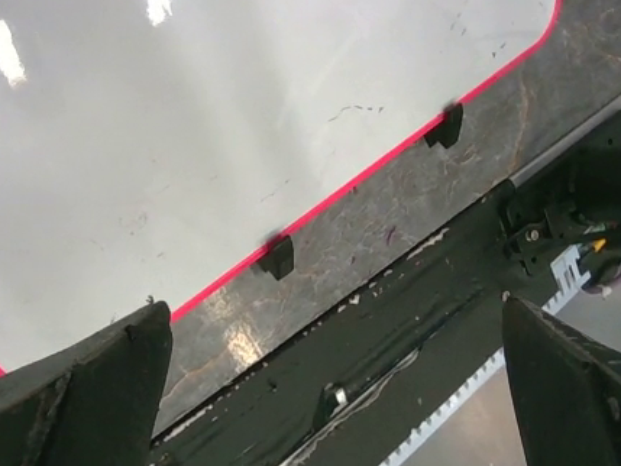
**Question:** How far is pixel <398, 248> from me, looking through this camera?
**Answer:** Approximately 39.9 cm.

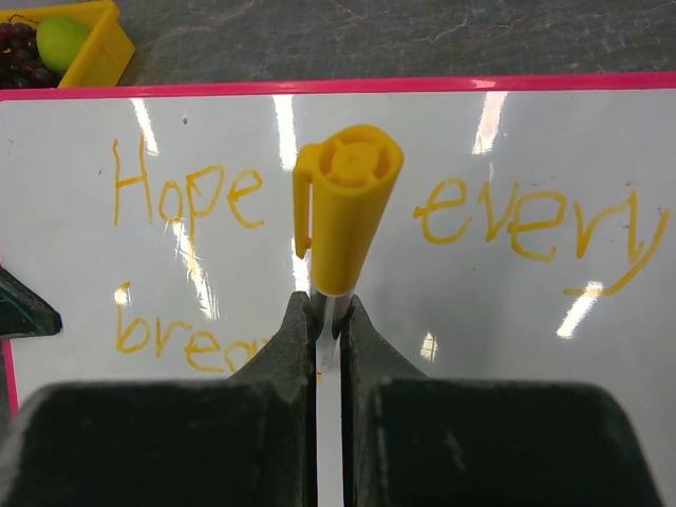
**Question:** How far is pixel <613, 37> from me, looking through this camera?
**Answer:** Approximately 38.2 cm.

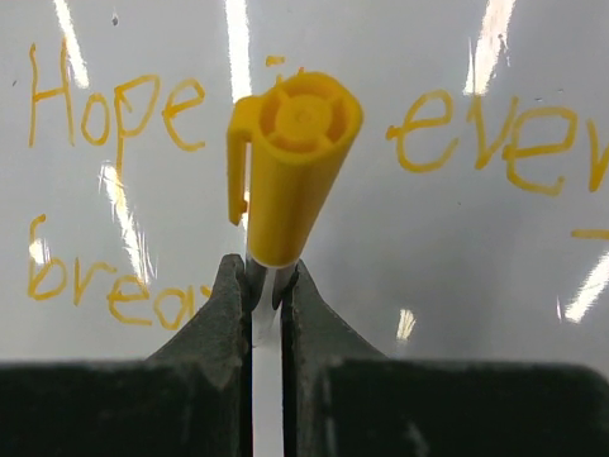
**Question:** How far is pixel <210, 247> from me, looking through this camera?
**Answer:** Approximately 20.7 cm.

